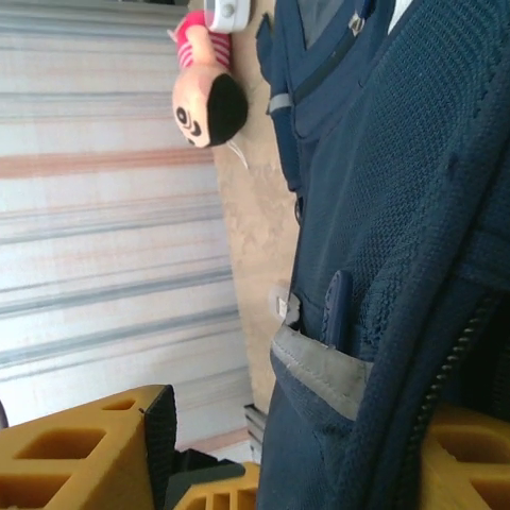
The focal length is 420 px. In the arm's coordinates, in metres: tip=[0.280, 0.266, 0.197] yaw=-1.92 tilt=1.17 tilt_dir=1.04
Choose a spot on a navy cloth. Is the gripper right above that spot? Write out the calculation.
Navy cloth: at (468, 191)
Where the gripper would land: (295, 396)
Gap right in the picture ≈ 0.026 m
Gap up in the picture ≈ 0.050 m
Picture right, in the arm's axes = (cos(yaw), sin(yaw)) = (cos(-1.92), sin(-1.92)) = (-0.342, -0.940)
Picture up, in the arm's axes = (-sin(yaw), cos(yaw)) = (0.940, -0.342)
Move = gap right × picture right + gap up × picture up = 0.026 × (-0.342, -0.940) + 0.050 × (0.940, -0.342) = (0.038, -0.042) m
New position = tip + move = (0.280, 0.266) + (0.038, -0.042) = (0.318, 0.224) m
Distance to move = √(0.038² + (-0.042)²) = 0.057 m
Lined up (within 0.02 m)? 0.057 ≥ 0.02, so no
